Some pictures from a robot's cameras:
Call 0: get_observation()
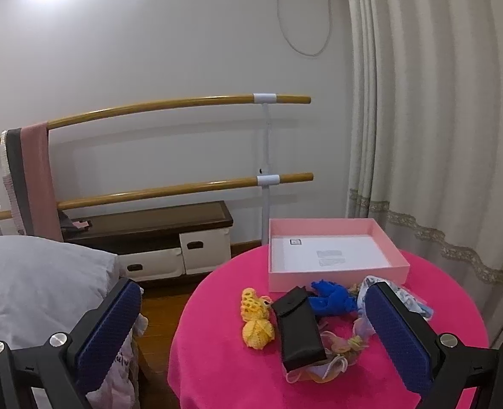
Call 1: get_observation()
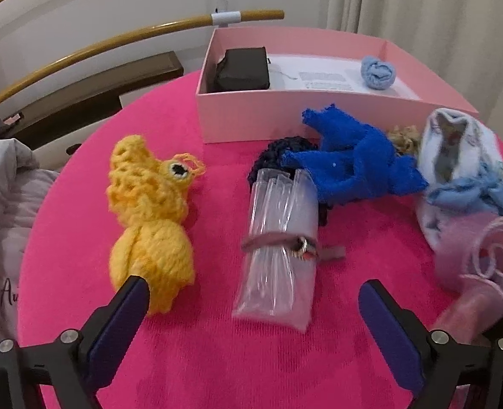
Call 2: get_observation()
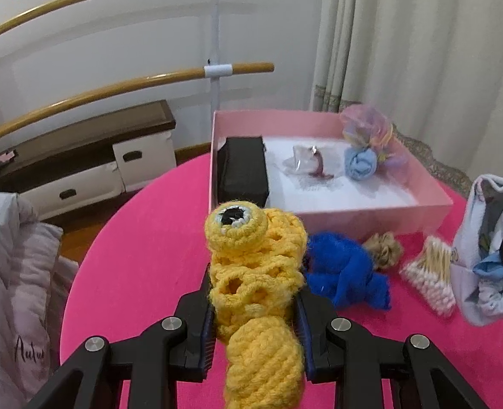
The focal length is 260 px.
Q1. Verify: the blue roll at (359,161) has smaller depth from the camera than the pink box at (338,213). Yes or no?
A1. No

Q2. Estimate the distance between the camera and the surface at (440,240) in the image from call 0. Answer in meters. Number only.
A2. 1.34

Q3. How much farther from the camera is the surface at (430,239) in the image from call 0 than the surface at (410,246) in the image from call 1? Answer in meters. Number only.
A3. 1.29

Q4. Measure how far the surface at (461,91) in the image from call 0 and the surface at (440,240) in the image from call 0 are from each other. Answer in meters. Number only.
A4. 0.90

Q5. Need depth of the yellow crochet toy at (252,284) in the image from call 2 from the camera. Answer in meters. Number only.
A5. 0.09

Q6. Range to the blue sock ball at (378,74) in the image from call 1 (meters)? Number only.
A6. 0.29

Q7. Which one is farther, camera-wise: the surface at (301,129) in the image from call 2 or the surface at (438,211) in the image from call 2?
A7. surface at (301,129) in the image from call 2

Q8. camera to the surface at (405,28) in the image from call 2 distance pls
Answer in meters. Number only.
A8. 0.90

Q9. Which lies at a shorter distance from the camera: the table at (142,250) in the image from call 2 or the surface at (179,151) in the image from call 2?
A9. table at (142,250) in the image from call 2

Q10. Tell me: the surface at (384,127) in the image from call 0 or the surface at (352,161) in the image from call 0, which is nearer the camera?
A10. surface at (384,127) in the image from call 0

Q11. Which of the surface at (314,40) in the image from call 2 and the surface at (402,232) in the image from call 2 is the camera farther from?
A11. surface at (314,40) in the image from call 2

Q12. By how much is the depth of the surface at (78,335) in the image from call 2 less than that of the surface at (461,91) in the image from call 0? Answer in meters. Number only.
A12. 0.84

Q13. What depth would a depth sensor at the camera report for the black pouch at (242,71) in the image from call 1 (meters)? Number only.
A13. 0.26

